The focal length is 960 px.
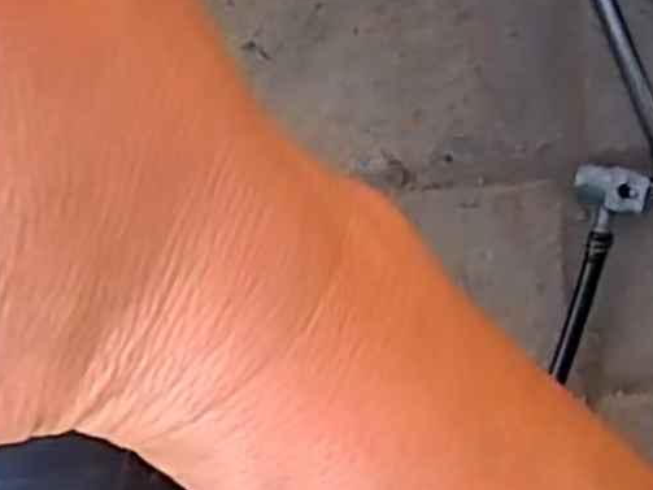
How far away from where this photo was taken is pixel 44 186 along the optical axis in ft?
0.327

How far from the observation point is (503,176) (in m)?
0.399

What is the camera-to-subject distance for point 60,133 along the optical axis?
10.0 centimetres

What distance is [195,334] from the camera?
0.125 m

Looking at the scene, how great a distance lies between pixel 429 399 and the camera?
141 millimetres

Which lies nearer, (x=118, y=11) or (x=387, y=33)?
(x=118, y=11)

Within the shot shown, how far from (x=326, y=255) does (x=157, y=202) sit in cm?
3.3

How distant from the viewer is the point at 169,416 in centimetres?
13.1

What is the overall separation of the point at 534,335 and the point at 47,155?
1.106 ft

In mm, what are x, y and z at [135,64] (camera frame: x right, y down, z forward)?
(-22, -21, 109)

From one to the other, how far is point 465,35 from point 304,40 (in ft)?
0.218

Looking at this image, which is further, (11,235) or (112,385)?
(112,385)

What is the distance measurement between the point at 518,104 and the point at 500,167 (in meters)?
0.027

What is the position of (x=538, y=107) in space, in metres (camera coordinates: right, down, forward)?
(0.088, -0.057, 0.390)

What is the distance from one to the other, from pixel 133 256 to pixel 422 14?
293 mm

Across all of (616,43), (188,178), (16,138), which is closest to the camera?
(16,138)

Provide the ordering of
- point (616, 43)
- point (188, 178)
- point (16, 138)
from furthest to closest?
point (616, 43)
point (188, 178)
point (16, 138)

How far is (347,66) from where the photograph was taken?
1.289ft

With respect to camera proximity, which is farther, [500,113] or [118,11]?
[500,113]

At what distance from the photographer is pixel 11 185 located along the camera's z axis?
0.096m

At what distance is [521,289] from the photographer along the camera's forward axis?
0.409 meters

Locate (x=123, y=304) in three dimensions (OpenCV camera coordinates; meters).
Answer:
(-0.024, 0.007, 0.116)

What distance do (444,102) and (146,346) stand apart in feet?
0.946
